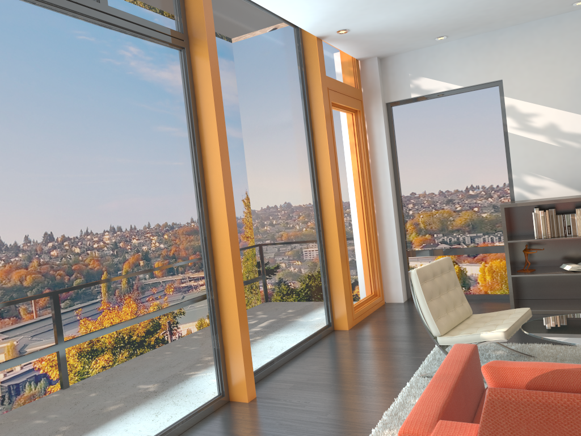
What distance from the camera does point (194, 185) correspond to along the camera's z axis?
12.0 feet

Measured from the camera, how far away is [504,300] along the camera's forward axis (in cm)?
595

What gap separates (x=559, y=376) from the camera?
1.45 metres

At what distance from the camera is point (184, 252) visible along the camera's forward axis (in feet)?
11.5

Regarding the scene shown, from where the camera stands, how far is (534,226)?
5178mm

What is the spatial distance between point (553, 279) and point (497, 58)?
259 cm

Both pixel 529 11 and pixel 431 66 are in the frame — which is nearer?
pixel 529 11

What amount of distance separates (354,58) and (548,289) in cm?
357

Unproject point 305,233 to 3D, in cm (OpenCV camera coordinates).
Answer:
(15, 20, 514)

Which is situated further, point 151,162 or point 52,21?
point 151,162

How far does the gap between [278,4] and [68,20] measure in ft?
6.73

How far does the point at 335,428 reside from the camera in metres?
3.11

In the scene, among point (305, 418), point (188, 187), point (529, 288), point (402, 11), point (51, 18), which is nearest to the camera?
point (51, 18)

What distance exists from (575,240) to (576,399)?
4698mm

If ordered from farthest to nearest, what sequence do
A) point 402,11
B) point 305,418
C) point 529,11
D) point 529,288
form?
point 529,288 > point 529,11 > point 402,11 > point 305,418

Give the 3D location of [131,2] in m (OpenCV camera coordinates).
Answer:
(-1.03, -1.37, 3.28)

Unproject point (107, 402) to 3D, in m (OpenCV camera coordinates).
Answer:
(-1.03, 1.06, 2.83)

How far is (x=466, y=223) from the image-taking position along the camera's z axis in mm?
6196

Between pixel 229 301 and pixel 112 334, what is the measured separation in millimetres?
981

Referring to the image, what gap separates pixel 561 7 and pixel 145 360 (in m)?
5.29

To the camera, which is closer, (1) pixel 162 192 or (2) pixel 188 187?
(1) pixel 162 192

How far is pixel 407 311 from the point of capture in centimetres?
592

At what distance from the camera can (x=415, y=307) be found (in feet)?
19.9
